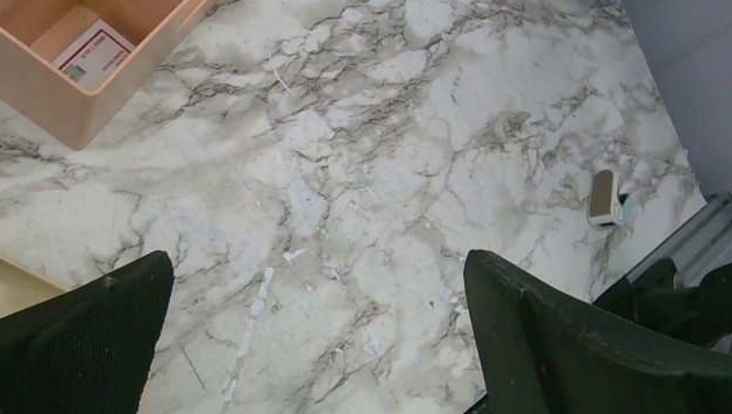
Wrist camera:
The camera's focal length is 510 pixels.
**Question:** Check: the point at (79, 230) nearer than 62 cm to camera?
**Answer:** yes

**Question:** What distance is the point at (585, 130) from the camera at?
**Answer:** 59.7 cm

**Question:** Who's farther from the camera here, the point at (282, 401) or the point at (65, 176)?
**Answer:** the point at (282, 401)

